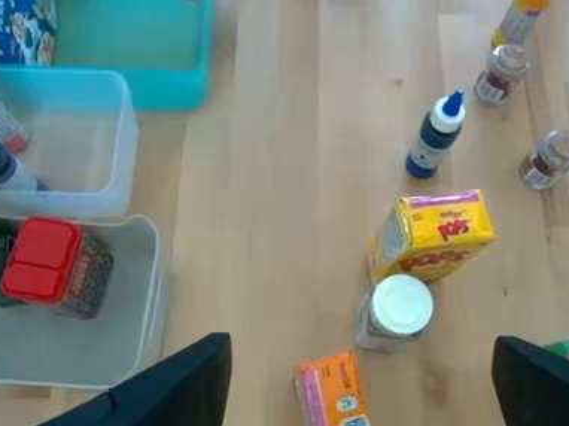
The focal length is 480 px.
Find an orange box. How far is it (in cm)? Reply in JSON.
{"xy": [329, 392], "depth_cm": 31.4}
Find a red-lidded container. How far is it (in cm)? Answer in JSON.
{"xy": [58, 271], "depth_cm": 36.7}
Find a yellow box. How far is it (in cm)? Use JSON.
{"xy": [435, 230], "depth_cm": 35.3}
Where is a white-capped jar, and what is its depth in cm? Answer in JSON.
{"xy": [395, 312], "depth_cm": 35.1}
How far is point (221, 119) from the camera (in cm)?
51.0
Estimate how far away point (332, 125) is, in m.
0.52
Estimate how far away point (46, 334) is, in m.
0.43
